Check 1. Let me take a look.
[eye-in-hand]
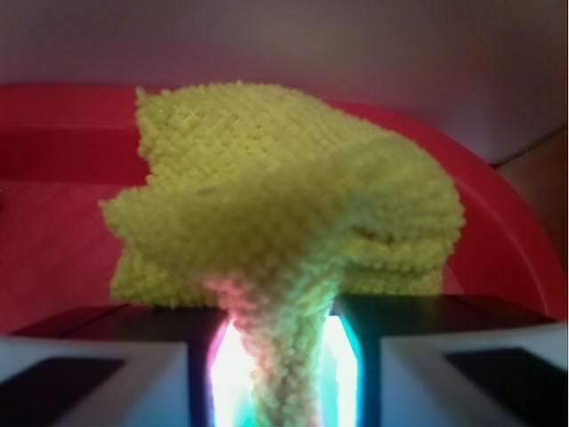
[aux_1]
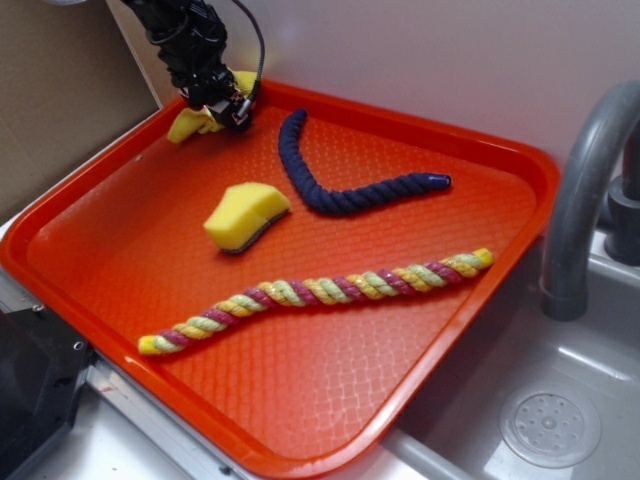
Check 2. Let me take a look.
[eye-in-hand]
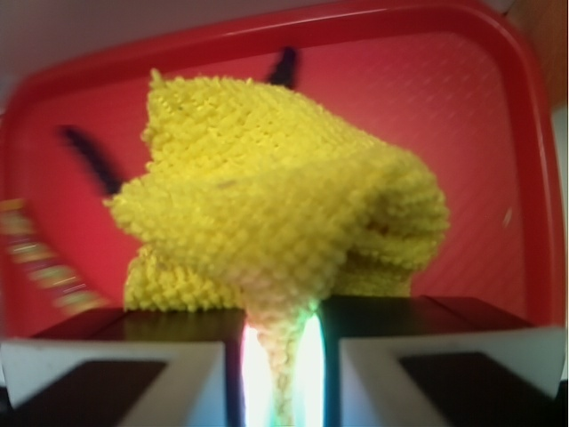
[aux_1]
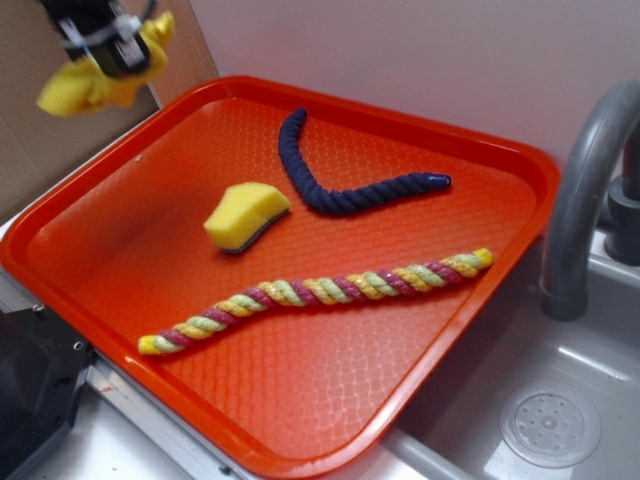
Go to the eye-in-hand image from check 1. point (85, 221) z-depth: 3 inches.
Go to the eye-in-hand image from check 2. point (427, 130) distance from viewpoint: 7 inches.
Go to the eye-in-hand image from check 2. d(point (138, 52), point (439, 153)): 8 inches.
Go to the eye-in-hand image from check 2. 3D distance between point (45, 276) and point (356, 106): 10 inches.
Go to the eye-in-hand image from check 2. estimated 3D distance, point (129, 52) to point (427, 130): 8 inches.
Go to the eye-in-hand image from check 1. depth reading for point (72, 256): 3 inches.
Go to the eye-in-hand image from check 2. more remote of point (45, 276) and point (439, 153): Point (45, 276).
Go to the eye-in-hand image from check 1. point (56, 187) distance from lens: 3 inches.
